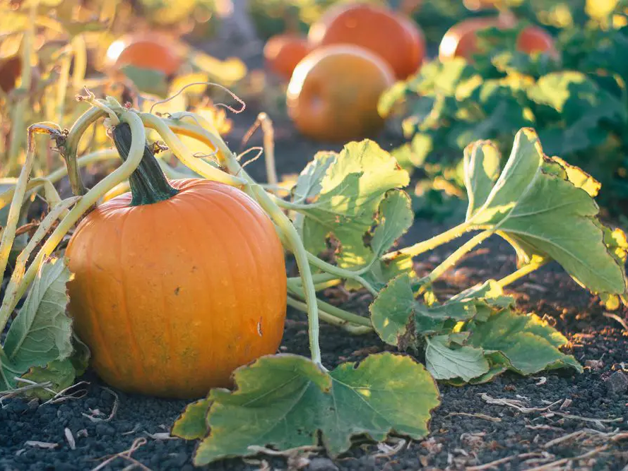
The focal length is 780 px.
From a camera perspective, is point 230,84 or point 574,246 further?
point 230,84

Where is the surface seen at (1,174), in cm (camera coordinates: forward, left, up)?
(364, 146, 28)

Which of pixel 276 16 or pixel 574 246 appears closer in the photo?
pixel 574 246

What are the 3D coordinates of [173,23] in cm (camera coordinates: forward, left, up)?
(1139, 205, 309)

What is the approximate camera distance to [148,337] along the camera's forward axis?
2.07 metres

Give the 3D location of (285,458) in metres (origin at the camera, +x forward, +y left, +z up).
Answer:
(1.86, 0.07, -0.53)

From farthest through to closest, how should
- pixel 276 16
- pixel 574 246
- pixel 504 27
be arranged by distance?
pixel 276 16 → pixel 504 27 → pixel 574 246

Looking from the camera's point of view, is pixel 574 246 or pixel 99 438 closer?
pixel 99 438

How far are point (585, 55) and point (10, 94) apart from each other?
2.91 m

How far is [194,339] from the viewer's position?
2077 mm

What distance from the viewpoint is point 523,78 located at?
424cm

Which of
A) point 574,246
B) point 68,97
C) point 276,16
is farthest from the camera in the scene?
point 276,16

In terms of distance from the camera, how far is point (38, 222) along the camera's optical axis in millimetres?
2478

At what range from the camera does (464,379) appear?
216cm

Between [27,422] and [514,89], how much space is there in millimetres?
2840

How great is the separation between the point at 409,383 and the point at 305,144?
3938 mm

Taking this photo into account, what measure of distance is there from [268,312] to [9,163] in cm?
185

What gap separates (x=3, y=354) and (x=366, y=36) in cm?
549

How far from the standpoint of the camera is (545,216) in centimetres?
239

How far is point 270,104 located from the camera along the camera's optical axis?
269 inches

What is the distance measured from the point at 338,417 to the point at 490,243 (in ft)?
6.05

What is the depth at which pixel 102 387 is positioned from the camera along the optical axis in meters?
2.27

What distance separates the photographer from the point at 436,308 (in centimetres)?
237
